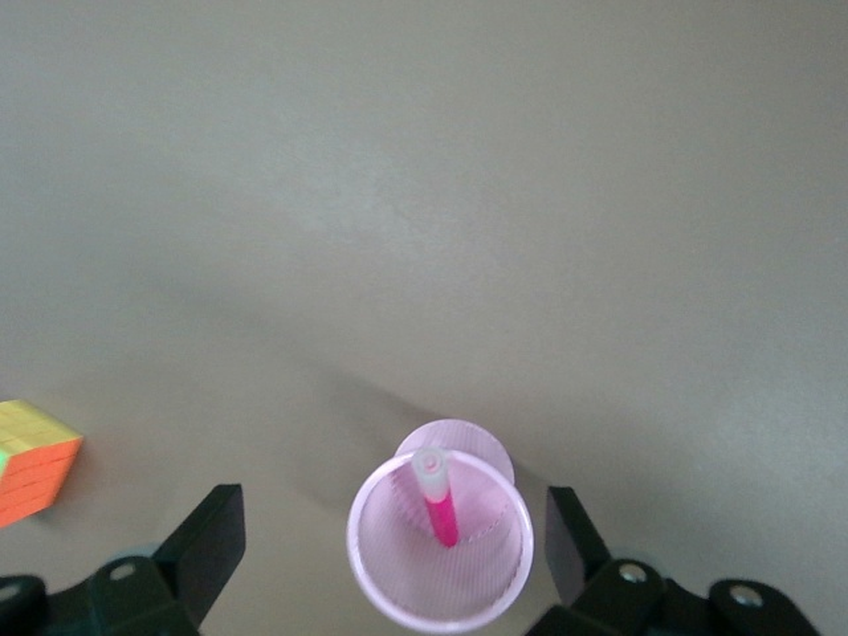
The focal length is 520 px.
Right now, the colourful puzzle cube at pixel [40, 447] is 305 mm from the gripper tips.
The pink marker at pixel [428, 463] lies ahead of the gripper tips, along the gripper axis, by 72 mm.
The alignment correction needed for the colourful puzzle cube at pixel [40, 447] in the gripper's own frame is 248 mm to the left and 36 mm down.
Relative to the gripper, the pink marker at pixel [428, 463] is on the right.
